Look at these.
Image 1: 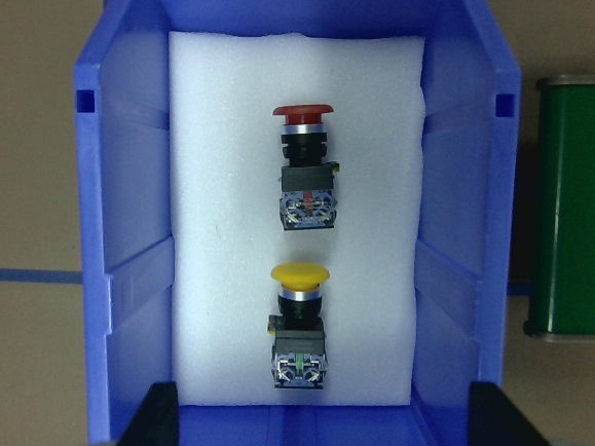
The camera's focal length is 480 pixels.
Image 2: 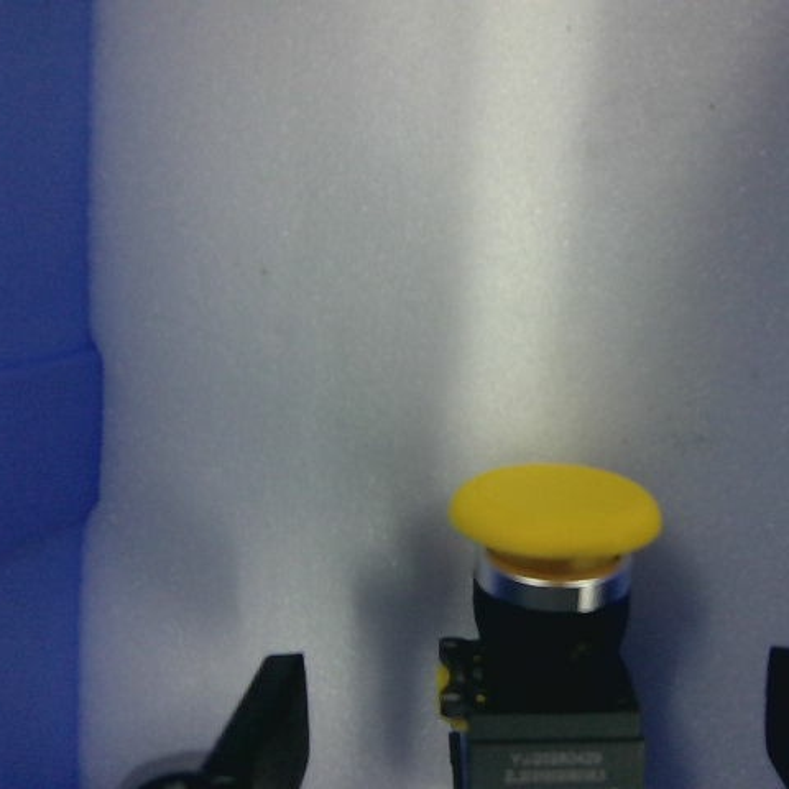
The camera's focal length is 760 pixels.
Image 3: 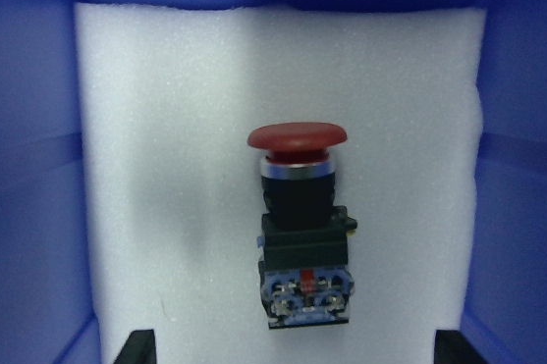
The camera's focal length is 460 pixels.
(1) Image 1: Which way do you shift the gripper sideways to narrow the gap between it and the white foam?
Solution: left
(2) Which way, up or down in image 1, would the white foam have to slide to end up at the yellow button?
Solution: down
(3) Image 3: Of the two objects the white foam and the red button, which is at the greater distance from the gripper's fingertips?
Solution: the white foam
